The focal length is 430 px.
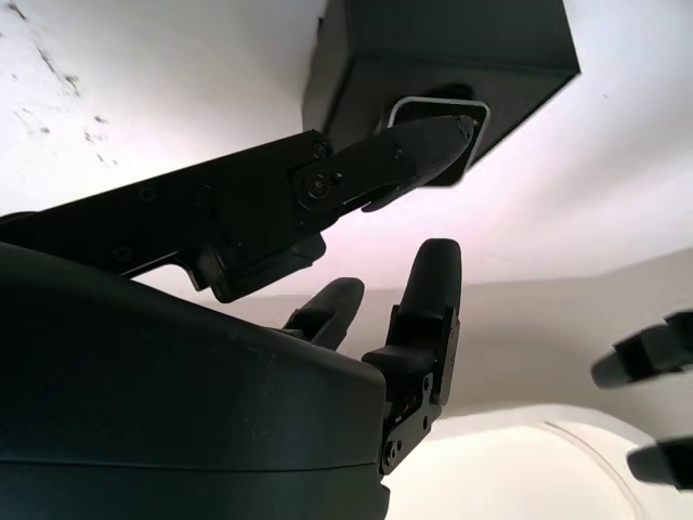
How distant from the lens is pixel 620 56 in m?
0.21

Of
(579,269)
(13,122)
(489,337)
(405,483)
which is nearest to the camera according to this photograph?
(13,122)

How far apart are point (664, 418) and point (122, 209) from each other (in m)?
1.37

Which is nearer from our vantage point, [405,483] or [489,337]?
[405,483]

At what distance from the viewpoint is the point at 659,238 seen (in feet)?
2.05

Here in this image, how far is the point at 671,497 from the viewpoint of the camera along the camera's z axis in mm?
906

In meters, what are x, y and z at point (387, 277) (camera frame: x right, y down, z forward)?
(0.050, 0.027, 0.685)

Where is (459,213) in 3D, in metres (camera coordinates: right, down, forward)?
(0.101, -0.046, 0.414)

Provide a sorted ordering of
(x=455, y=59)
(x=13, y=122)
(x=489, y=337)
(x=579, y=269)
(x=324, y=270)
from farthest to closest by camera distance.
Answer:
(x=489, y=337) > (x=579, y=269) > (x=324, y=270) > (x=13, y=122) > (x=455, y=59)

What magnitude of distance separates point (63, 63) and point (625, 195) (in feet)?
1.50

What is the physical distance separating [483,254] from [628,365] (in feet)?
1.15

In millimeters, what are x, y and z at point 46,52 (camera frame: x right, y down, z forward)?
(-122, -82, 166)

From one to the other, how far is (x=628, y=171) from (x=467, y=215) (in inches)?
5.50

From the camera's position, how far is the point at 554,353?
3.678 feet

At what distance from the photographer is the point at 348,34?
0.13m

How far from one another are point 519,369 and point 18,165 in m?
1.11

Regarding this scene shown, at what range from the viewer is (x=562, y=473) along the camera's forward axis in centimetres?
100.8

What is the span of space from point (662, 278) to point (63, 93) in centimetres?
141.4

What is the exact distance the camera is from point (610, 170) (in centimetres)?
35.0

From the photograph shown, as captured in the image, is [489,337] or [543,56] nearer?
[543,56]

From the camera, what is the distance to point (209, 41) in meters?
0.17

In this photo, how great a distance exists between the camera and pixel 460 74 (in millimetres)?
147

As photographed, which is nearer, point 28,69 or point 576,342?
point 28,69
